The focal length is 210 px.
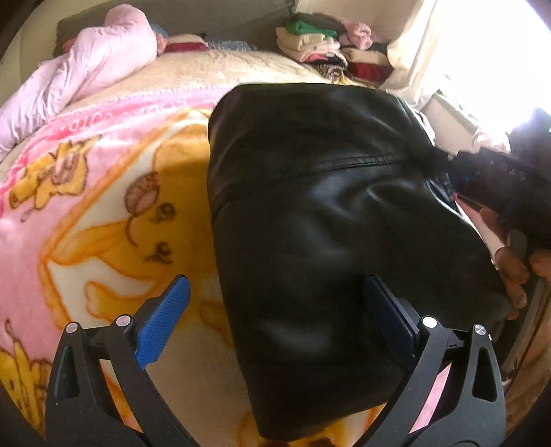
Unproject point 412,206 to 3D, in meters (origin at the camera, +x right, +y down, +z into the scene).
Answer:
(0.097, -0.009, 0.128)

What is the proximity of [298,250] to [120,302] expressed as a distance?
0.531 ft

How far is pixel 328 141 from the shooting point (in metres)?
0.135

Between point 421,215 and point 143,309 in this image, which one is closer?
point 143,309

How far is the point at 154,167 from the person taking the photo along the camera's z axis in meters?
0.249

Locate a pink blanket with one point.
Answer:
[45, 220]

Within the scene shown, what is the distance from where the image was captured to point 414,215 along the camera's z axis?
0.125 meters

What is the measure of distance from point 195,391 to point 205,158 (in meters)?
0.275

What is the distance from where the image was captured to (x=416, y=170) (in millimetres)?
142

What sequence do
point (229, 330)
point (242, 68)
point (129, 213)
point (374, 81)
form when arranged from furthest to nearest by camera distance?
point (374, 81) > point (242, 68) > point (129, 213) > point (229, 330)

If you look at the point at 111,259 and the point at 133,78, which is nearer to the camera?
the point at 111,259

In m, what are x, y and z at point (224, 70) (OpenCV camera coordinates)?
(-0.209, -0.612, 0.698)

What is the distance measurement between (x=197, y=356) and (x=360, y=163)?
0.615 feet

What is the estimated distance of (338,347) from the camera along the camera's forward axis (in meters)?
0.089

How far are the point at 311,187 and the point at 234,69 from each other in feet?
2.915

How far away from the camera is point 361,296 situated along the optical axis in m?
0.103

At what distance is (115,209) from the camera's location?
0.197m

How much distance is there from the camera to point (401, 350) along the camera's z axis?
62 mm
